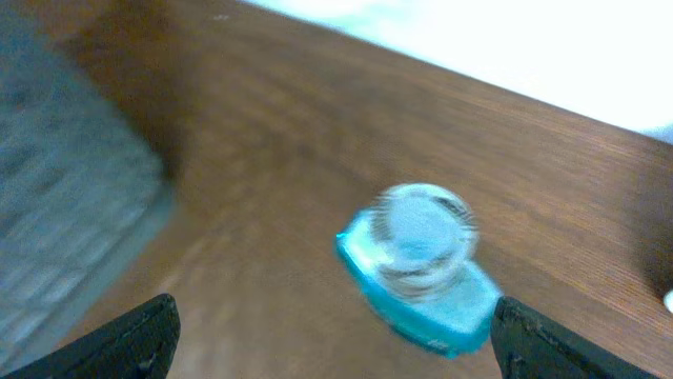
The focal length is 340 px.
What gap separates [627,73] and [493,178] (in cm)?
12.2

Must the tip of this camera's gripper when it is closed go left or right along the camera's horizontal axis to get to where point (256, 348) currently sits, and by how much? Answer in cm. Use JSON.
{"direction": "left", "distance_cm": 6.0}

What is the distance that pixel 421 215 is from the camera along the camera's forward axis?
0.334ft

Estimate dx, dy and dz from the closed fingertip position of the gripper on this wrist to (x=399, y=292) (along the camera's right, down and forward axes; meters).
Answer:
(0.024, 0.002, 0.026)

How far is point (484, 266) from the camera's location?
0.854 feet

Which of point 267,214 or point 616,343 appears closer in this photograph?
point 616,343

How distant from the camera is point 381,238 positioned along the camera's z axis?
102mm

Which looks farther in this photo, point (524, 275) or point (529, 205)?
point (529, 205)

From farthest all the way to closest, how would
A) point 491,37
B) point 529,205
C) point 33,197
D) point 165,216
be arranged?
point 165,216
point 491,37
point 529,205
point 33,197

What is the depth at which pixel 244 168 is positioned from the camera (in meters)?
0.35

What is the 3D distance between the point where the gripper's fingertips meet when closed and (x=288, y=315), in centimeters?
19.3

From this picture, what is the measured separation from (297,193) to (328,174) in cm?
3.5

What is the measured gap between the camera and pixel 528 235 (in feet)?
0.87

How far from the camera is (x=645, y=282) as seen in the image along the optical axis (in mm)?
234

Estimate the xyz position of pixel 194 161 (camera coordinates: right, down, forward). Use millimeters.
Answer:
(-150, -29, 367)

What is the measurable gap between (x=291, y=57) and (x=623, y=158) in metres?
0.35

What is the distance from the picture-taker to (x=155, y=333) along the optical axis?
8.2 cm

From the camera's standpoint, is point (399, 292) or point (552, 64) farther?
point (552, 64)

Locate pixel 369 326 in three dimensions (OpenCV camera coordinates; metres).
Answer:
(0.027, 0.105, 0.257)

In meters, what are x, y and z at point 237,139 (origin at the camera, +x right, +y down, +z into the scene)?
(-0.104, -0.053, 0.369)

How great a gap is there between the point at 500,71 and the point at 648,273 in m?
0.20

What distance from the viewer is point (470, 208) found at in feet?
0.93

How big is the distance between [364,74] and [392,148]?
105mm

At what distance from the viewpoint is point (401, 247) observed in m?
0.10

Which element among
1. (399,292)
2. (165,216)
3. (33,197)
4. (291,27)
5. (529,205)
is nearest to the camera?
(399,292)

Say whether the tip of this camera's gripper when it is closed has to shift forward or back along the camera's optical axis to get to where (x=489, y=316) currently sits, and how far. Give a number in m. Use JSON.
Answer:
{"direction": "forward", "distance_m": 0.031}

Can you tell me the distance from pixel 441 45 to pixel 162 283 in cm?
35.3
